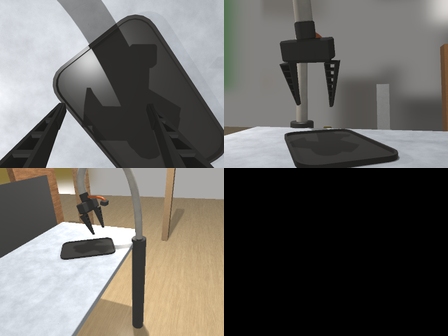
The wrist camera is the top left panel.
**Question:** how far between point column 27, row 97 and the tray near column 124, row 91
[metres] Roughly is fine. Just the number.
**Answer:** 0.18

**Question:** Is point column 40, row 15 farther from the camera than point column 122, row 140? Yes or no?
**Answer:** No

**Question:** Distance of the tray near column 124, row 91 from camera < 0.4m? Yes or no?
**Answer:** Yes

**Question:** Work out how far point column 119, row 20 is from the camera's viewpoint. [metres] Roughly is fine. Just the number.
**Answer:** 0.24

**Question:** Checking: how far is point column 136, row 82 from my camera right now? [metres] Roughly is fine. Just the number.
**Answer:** 0.25

